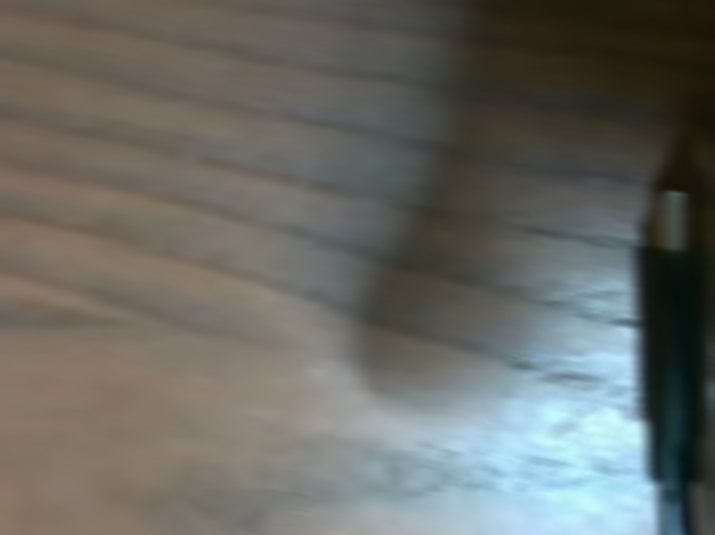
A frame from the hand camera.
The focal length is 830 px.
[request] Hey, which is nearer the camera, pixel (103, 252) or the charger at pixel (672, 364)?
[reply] The charger at pixel (672, 364)
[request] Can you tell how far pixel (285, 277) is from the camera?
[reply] Around 0.123 meters
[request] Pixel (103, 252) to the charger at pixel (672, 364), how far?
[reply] Around 0.086 meters
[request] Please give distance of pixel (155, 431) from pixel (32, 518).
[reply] Around 0.039 meters
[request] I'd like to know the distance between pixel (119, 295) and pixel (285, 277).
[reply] Around 0.030 meters
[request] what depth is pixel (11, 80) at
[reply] Around 0.130 meters
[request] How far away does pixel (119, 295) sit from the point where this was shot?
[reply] Around 0.136 meters
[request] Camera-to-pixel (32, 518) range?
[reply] Around 0.163 meters
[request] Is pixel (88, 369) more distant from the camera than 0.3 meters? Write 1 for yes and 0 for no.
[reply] 0
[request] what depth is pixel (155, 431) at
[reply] Around 0.143 meters
